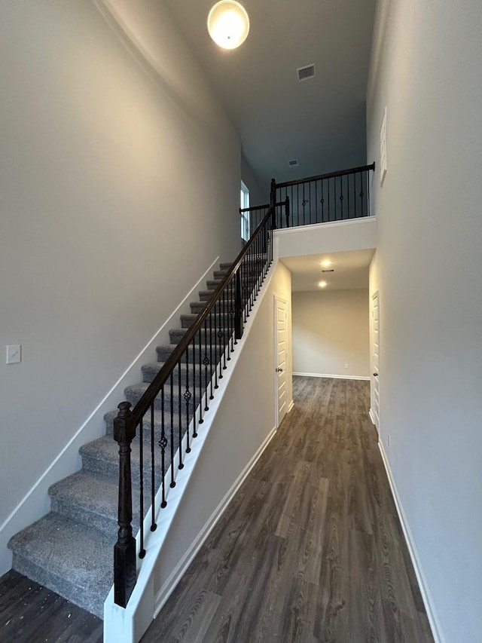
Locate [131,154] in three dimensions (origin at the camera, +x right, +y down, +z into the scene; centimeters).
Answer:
(-119, -180, 284)

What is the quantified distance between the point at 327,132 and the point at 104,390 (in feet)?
21.4

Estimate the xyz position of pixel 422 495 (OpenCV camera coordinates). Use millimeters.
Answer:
(1087, 1044, 1573)

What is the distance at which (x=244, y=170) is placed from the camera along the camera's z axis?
259 inches

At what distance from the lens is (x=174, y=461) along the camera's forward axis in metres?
1.83

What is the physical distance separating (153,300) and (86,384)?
120 cm

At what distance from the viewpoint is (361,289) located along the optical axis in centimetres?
750

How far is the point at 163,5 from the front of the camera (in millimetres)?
3363

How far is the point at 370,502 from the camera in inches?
91.3

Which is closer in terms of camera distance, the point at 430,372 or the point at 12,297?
the point at 430,372

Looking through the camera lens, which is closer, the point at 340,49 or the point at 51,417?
the point at 51,417

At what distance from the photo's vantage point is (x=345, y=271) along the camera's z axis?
16.7 ft

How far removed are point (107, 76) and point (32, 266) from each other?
2102mm

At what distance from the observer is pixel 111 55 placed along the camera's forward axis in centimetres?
260

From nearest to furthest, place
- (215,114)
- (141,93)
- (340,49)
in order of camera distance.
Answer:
(141,93)
(340,49)
(215,114)

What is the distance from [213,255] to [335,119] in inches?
150

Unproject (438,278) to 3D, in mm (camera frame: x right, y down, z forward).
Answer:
(998, -217, 1324)

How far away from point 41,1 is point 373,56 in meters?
3.99

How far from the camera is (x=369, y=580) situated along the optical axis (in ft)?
5.27

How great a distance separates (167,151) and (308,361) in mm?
6572

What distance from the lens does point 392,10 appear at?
2436 mm

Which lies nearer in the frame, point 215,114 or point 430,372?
point 430,372

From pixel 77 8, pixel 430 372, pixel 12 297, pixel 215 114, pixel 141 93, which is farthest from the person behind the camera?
pixel 215 114
